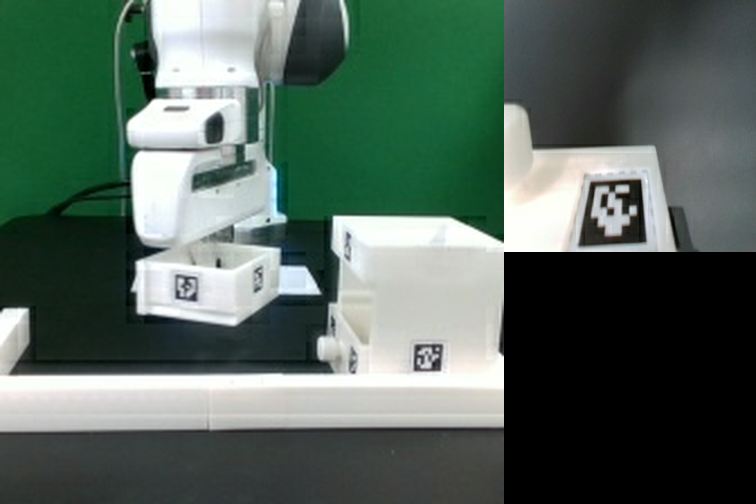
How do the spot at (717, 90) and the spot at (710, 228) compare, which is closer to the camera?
The spot at (717, 90)

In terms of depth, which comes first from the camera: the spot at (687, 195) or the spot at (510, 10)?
The spot at (510, 10)

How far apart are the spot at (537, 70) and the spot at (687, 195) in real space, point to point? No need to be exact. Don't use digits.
One hundred twenty-two millimetres

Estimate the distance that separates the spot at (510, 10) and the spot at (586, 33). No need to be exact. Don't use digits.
Forty-eight millimetres

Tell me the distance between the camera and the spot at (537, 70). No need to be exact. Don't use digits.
One hundred twenty millimetres

